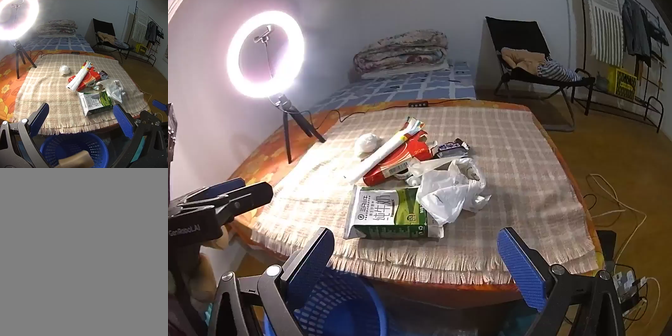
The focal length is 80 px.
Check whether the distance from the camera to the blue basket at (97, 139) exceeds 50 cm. No.
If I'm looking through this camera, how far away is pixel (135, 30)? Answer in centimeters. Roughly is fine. The range from the camera to pixel (135, 30) is 127 cm.
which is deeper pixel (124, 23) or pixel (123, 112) Between pixel (124, 23) and pixel (123, 112), the one lying at greater depth is pixel (124, 23).
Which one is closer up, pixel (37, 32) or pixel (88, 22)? Weighing pixel (37, 32) against pixel (88, 22) for camera distance, the nearer is pixel (37, 32).
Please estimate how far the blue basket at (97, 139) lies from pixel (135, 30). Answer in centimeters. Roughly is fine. A straight line from the blue basket at (97, 139) to pixel (135, 30) would be 214 cm long.
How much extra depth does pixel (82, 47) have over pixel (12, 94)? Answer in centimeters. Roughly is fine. How much farther pixel (82, 47) is than pixel (12, 94) from the camera: 57 cm.
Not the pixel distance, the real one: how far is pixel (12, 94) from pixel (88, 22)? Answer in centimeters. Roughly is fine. distance from pixel (12, 94) to pixel (88, 22) is roughly 192 cm
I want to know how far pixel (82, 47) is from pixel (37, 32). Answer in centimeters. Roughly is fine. The Euclidean distance from pixel (82, 47) to pixel (37, 32) measures 90 cm.
